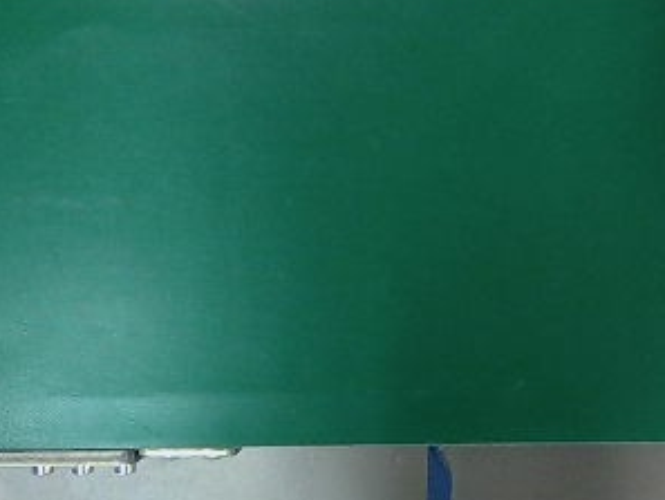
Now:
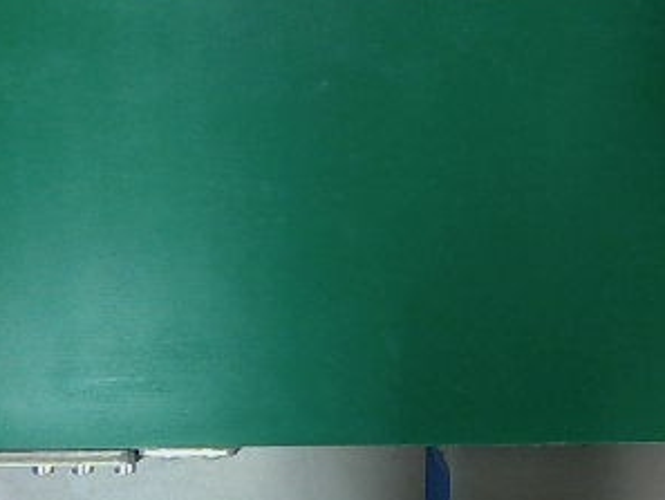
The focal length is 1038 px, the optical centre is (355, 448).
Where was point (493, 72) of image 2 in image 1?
[494, 70]
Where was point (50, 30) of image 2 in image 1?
[48, 28]
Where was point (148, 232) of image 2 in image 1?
[147, 231]
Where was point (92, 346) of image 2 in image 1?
[91, 345]
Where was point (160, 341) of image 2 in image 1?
[159, 341]
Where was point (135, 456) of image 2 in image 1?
[135, 456]
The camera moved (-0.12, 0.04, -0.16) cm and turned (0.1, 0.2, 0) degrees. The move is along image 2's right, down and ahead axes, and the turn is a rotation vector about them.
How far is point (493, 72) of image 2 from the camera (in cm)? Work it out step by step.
Match in image 1: (494, 70)
Lens distortion: small
Without the rotation = (494, 70) rotated by (-0.1, -0.2, 0) degrees = (490, 72)
Parallax in x = 490 − 493 = -3 px, too small to triangulate
Depth by eye ≈ 33.9 cm
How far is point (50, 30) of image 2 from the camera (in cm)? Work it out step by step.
Match in image 1: (48, 28)
Lens distortion: small
Without the rotation = (48, 28) rotated by (-0.1, -0.2, 0) degrees = (44, 30)
Parallax in x = 44 − 50 = -6 px, too small to triangulate
Depth by eye ≈ 33.6 cm
